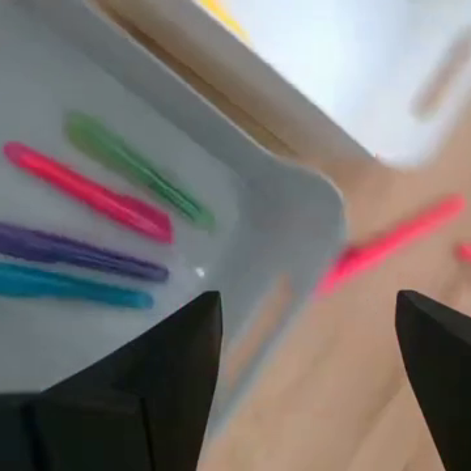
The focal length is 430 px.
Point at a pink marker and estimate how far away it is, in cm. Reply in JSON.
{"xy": [363, 257], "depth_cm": 26.9}
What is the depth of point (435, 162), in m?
0.289
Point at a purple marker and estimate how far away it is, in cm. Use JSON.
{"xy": [28, 244], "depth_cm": 20.4}
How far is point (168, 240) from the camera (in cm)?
22.6
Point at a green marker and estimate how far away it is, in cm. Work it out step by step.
Pixel: (94, 139)
Opposite edges: (67, 118), (210, 228)
Size in the image = √((210 - 67)² + (228 - 118)²) = 180 px
Actual size ≈ 8.9 cm
Depth = focal length × actual size / size in the image = 430 × 8.9 / 180 = 21.3 cm
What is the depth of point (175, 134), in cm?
22.3
